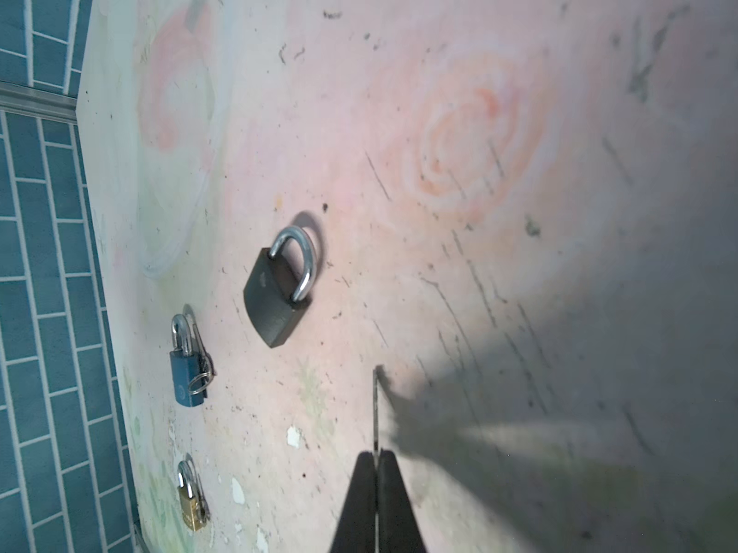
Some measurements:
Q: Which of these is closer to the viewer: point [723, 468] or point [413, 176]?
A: point [723, 468]
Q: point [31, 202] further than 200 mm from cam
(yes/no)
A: yes
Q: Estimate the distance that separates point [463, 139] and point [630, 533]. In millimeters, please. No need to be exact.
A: 90 mm
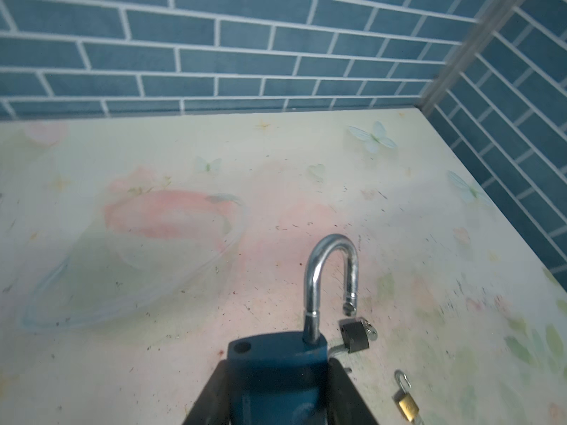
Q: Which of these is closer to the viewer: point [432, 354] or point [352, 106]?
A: point [432, 354]
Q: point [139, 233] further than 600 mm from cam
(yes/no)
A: no
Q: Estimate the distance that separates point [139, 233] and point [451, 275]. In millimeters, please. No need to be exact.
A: 489 mm
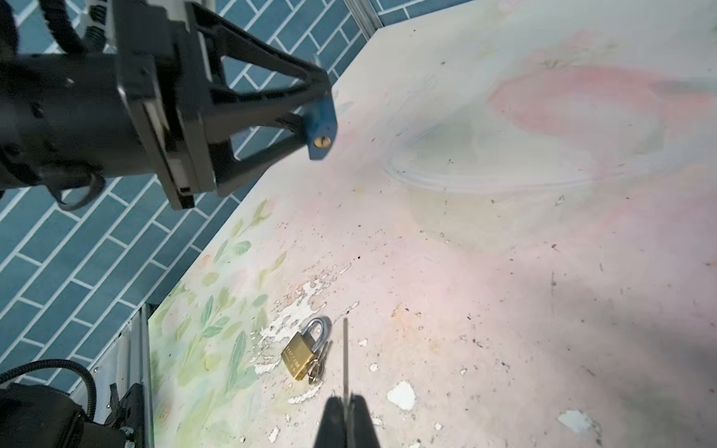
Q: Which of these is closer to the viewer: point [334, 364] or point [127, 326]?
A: point [334, 364]
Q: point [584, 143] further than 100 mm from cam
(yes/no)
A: yes
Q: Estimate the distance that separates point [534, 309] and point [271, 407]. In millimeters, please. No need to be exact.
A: 235 mm
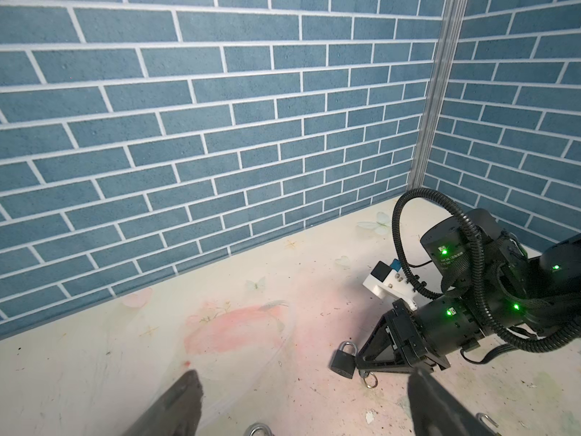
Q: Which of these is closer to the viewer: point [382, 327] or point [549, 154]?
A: point [382, 327]
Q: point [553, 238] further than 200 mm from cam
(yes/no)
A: yes
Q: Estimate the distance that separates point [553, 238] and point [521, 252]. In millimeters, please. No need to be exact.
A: 467 mm
